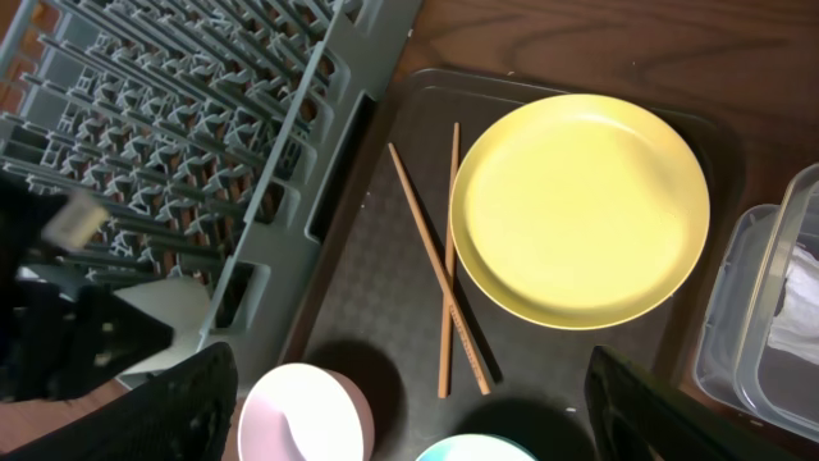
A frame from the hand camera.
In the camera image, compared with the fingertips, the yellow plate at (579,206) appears higher.
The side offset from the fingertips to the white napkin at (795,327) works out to 24.5 cm right.
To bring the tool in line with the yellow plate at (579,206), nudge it right.
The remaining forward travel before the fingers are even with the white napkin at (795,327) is 14.1 cm.
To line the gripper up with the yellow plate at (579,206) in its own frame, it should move 13.7 cm right and 5.1 cm down.
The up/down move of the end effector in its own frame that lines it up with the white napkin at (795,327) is 9.4 cm down.
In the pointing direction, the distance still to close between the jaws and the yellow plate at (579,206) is 23.9 cm.
